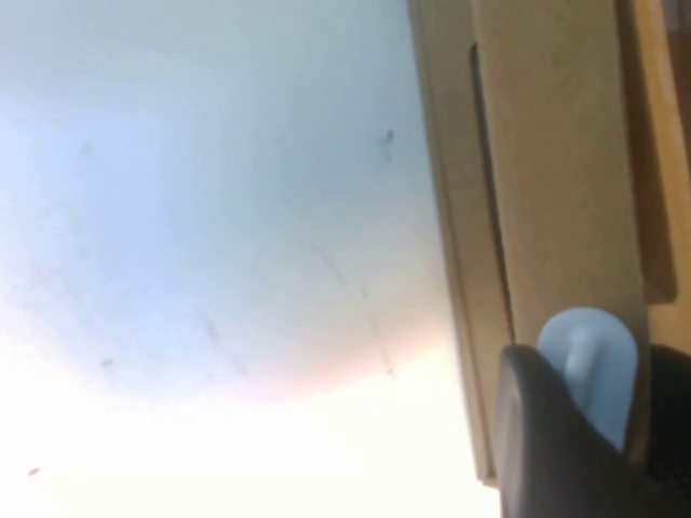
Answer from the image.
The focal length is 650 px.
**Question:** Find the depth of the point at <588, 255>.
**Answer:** ~10.6cm

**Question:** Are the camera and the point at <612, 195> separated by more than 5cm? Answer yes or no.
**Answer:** yes

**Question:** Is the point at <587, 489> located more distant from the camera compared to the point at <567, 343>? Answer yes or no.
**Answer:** no

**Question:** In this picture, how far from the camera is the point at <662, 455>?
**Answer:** ~10.3cm

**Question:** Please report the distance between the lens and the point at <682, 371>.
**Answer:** ~10.1cm

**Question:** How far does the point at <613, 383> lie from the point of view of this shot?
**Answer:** ~10.4cm

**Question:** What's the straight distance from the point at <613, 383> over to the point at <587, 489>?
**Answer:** ~3.9cm

